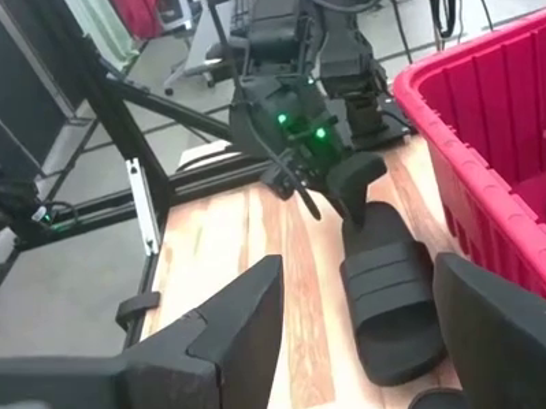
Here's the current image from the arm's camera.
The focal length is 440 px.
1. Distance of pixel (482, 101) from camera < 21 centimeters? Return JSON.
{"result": false}
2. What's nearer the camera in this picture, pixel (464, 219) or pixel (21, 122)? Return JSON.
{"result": "pixel (464, 219)"}
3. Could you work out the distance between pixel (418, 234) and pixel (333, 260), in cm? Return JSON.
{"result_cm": 11.1}
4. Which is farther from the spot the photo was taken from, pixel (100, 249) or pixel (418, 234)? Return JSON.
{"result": "pixel (100, 249)"}
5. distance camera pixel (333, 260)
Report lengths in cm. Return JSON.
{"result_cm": 55.5}
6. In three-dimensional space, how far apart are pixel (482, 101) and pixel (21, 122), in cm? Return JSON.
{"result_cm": 336.6}
